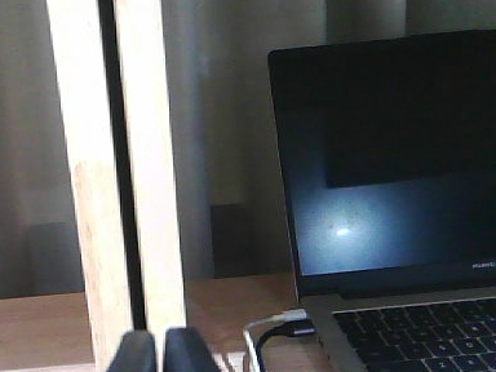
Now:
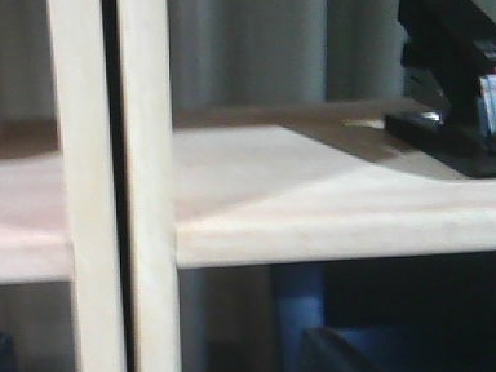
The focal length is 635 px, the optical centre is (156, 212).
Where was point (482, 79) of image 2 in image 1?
out of view
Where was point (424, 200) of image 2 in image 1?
out of view
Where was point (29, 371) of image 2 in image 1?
[25, 233]
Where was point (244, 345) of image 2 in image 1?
[250, 197]
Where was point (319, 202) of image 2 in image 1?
out of view
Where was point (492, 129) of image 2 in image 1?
out of view
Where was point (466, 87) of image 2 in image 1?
out of view
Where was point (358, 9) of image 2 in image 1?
out of view
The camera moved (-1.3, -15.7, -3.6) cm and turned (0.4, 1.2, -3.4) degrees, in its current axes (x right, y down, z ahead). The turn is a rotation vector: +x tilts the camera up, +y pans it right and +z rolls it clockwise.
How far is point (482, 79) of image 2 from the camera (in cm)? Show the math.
In image 1: out of view, so can't triangulate
Depth: about 31.1 cm
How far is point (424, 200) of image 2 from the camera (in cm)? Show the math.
In image 1: out of view, so can't triangulate
Depth: about 28.6 cm
